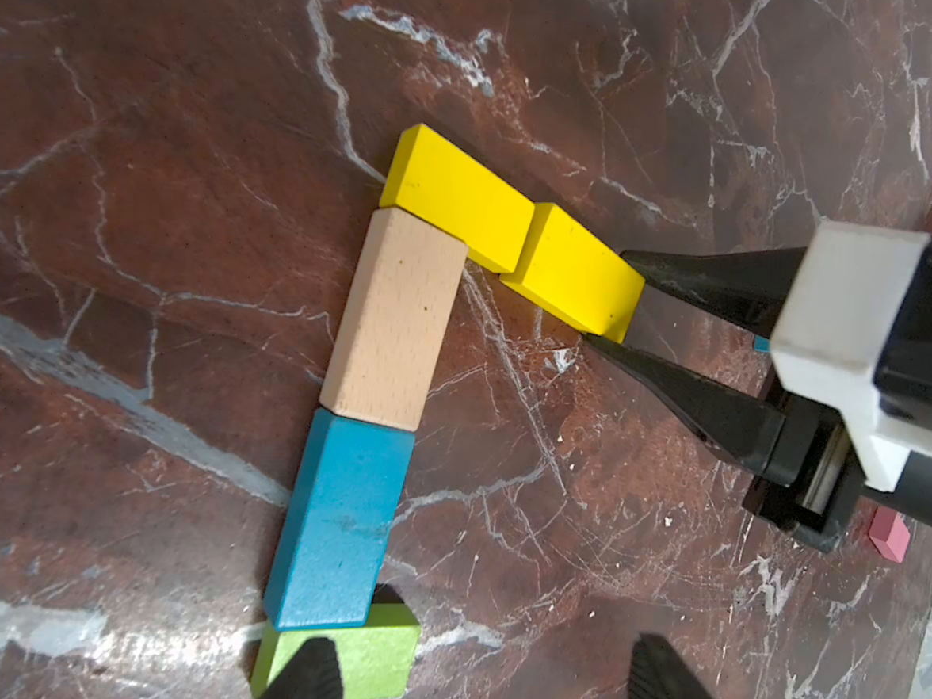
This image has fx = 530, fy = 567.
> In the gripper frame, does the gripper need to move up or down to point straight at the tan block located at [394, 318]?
up
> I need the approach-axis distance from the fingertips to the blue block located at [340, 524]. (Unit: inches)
about 2.3 in
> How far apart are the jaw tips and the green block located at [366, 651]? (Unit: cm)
about 9.5 cm
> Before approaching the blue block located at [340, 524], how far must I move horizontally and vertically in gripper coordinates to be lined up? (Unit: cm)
4.3 cm to the left / 2.4 cm down
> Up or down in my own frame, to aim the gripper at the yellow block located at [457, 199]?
up
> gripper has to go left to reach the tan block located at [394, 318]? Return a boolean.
true
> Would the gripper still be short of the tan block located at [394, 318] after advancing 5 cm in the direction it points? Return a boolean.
true
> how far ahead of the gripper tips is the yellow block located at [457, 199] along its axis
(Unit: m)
about 0.111 m
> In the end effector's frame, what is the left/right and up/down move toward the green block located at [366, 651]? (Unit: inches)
1.5 in to the left / 2.7 in down
